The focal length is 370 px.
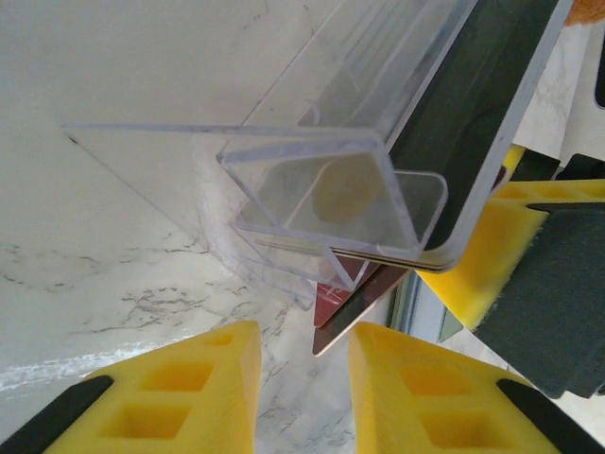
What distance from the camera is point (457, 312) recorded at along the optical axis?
0.096 m

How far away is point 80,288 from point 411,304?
21.5 cm

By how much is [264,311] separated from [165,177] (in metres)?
0.078

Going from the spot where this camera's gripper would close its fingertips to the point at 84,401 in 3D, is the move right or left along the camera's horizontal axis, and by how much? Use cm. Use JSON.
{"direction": "left", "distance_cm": 3.5}

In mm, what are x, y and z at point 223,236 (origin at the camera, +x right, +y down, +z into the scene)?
(-30, 4, 145)

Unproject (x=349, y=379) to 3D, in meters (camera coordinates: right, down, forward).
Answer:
(0.031, 0.101, 0.240)

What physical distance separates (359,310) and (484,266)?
1.28 inches

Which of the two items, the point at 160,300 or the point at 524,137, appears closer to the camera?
the point at 160,300

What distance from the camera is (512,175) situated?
0.146 meters

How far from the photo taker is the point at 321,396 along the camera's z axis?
0.220 metres

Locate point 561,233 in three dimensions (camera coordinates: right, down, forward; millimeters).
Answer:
(58, 2, 82)

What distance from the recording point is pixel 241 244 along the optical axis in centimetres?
15.2

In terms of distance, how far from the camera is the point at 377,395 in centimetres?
6.1

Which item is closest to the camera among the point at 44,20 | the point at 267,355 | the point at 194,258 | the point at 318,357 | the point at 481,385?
the point at 481,385

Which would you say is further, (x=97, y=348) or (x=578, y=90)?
(x=578, y=90)

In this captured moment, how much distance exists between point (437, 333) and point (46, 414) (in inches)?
13.29

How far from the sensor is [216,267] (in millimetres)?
146

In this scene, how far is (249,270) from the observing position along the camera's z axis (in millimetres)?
158

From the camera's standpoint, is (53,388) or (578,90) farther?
(578,90)

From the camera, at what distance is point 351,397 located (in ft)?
0.811

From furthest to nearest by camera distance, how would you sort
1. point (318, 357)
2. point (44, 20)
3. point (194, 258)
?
1. point (318, 357)
2. point (194, 258)
3. point (44, 20)

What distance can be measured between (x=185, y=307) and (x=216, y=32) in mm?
99

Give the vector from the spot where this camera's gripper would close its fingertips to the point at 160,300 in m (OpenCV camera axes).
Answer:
(-0.051, -0.003, 0.035)

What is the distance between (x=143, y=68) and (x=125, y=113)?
15 millimetres

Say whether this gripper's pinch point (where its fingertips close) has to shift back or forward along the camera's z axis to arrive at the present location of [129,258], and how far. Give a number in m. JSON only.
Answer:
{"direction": "forward", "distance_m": 0.024}

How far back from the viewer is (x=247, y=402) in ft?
0.255

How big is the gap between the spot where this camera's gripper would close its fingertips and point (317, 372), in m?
0.129
